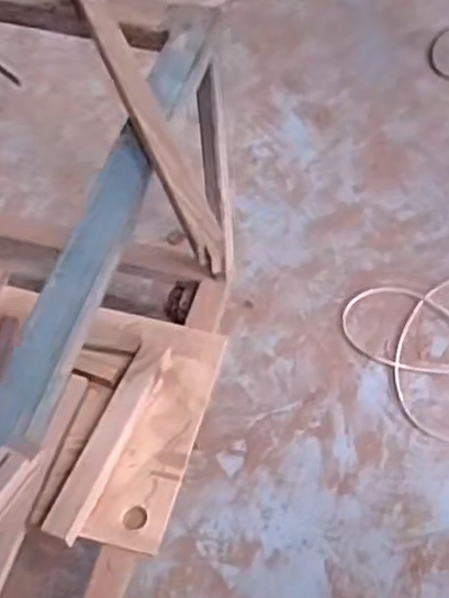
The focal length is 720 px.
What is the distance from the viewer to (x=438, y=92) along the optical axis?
78.18 inches

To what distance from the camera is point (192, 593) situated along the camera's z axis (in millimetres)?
1276

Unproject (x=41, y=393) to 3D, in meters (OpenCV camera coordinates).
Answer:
(-0.189, 0.099, 0.743)

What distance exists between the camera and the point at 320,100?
2.032 m

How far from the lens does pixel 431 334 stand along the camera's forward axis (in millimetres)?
1582

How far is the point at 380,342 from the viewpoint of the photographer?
1.583m

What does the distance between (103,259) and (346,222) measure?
1007mm

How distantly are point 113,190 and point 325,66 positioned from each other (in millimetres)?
1367

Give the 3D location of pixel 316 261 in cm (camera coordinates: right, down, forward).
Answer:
(21.5, -7.7, 172.7)

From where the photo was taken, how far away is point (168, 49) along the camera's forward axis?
40.52 inches

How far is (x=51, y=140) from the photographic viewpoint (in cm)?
199.6

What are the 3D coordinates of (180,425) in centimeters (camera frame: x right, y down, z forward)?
(-8.0, 23.3, 130.0)

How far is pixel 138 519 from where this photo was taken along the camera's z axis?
3.869 ft

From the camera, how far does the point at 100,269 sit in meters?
0.839

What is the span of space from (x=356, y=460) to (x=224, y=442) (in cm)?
29.1

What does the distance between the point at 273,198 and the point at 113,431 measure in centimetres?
82.0
